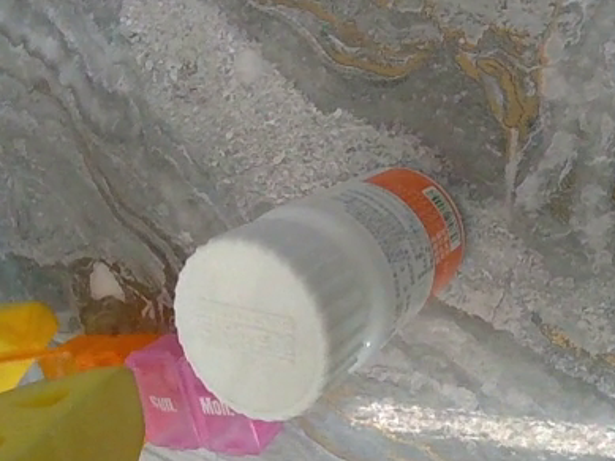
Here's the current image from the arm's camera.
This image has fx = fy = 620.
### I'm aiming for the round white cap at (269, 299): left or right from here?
Left for the round white cap at (269, 299).

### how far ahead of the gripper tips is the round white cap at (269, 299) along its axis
Around 1.2in forward.

